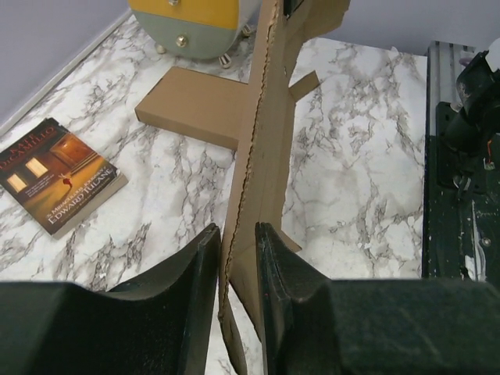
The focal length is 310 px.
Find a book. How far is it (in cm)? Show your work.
Pixel: (52, 173)
Endpoints: (23, 207), (87, 145)
Size in pixels = √((87 − 23)² + (207 − 145)²) = 89 px
Physical size ≈ 12.8 cm
Distance from the camera = focal length × physical size / size in pixels = 310 × 12.8 / 89 = 44.6 cm
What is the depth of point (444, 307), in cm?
3.2
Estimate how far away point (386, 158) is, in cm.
50.8
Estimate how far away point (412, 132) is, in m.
0.542
